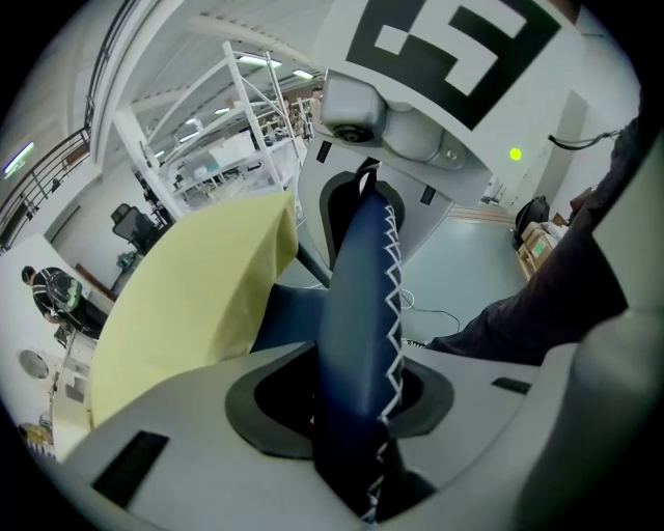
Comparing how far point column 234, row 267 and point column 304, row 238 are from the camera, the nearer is point column 234, row 267.
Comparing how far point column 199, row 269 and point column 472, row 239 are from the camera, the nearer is point column 199, row 269.
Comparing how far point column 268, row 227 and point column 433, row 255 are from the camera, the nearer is point column 268, row 227.
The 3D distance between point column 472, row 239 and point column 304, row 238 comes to 150.0 cm.
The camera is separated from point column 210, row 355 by 14.2 cm.
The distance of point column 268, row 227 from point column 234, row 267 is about 9.6 cm.
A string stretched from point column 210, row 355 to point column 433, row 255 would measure 128.5 cm.
